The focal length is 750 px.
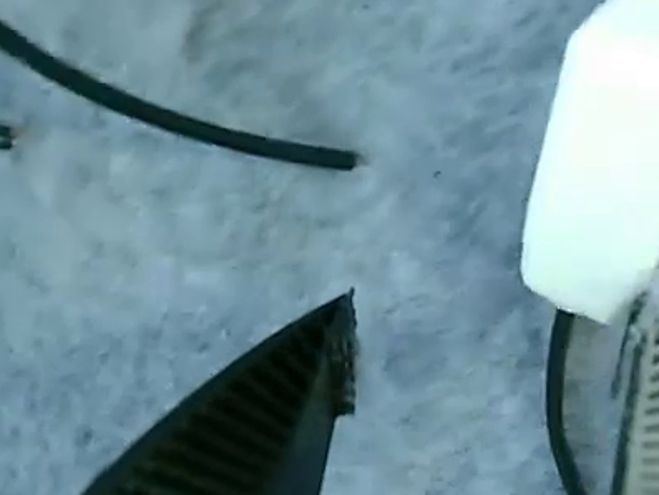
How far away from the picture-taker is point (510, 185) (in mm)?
137

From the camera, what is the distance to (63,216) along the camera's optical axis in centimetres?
14.3

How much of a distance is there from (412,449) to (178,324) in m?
0.059

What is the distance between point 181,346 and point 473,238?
0.063m

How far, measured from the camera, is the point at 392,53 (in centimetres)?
12.6

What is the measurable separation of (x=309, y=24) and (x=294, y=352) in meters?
0.054

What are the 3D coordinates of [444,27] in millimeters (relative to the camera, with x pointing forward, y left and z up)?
(124, -19, 37)

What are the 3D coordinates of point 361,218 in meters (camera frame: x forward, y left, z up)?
(0.141, -0.006, 0.005)

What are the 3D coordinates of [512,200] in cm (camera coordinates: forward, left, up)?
(13.9, -3.4, 0.9)

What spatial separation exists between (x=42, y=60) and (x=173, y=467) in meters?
0.071

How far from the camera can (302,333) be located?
4.78 inches

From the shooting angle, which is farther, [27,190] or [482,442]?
[482,442]

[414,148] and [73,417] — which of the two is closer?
[414,148]

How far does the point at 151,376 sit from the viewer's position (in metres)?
0.160

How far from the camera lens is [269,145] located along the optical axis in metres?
0.131

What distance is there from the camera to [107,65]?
12.8 cm

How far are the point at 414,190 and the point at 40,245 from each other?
7.0 centimetres

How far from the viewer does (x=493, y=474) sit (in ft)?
0.567

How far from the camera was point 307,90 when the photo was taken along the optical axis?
130 mm

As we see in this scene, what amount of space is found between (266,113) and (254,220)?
0.021 metres

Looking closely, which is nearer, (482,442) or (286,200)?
(286,200)
